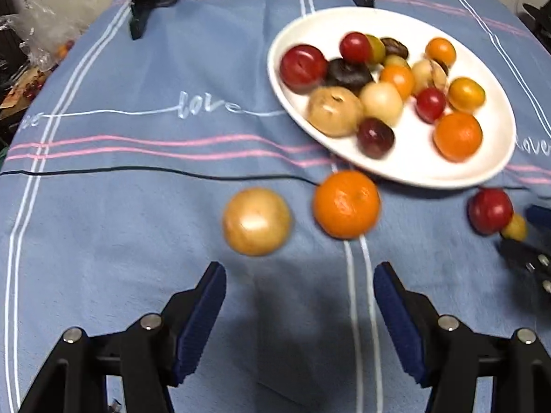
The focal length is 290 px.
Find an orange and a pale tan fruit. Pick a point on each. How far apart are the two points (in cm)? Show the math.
Orange: pixel (347, 203), depth ≈ 17.7 cm
Pale tan fruit: pixel (258, 221), depth ≈ 17.6 cm
Offset across the image ≈ 5.7 cm
Depth offset = 17.7 - 17.6 = 0.1 cm
Total distance = √(offset across the image² + depth offset²) = √(5.7² + 0.1²) = 5.7 cm
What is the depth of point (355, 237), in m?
0.187
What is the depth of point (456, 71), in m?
0.282
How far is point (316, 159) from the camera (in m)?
0.228
